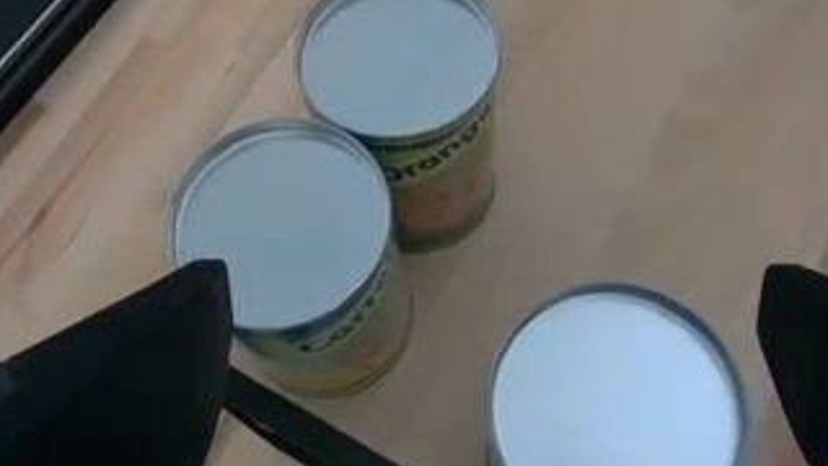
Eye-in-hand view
With the camera held level facing north, which way from centre lies the white-topped can at pixel [617, 410], west or east?
East.

With y measured upward from the image's bottom edge, is the y of the small can at pixel [397, 42] greater than the y of the white-topped can at pixel [617, 410]?
Yes.

Slicing the image top to bottom at a point between the white-topped can at pixel [617, 410] and the small can at pixel [397, 42], would the small can at pixel [397, 42] be in the right or left half?
Left.

